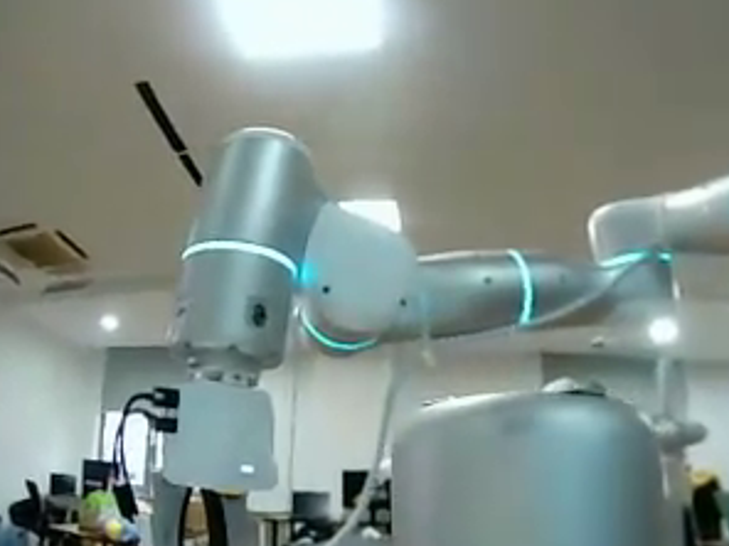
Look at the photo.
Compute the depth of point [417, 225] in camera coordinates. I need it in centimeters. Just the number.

339

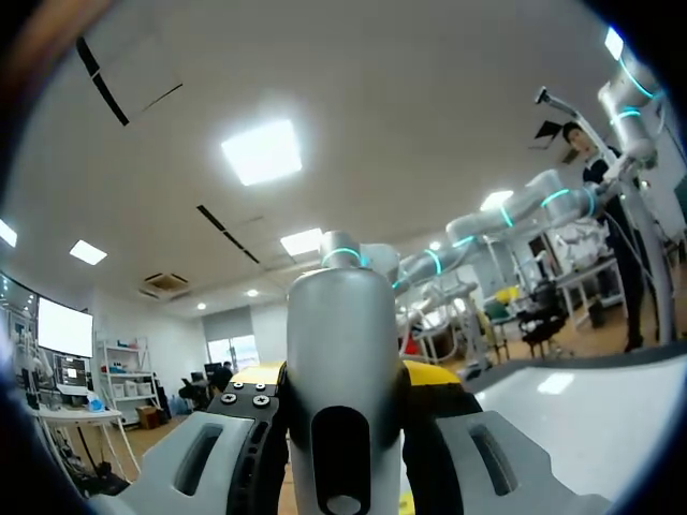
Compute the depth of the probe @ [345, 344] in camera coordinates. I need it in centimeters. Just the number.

8

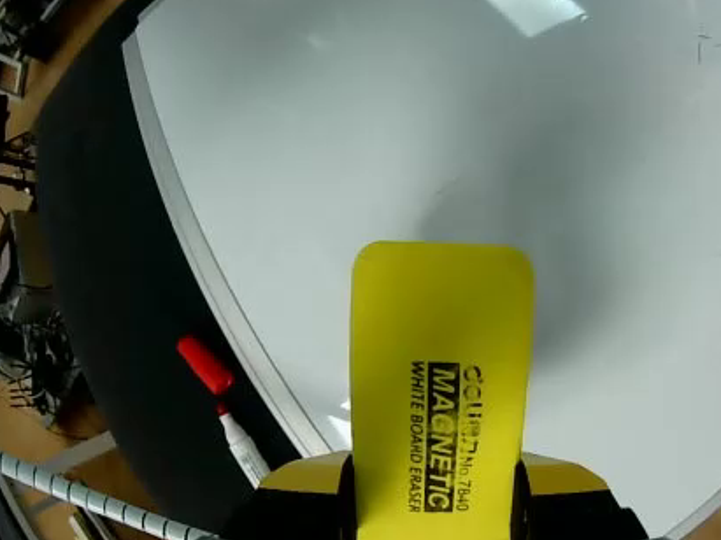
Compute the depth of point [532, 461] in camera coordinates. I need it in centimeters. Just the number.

8

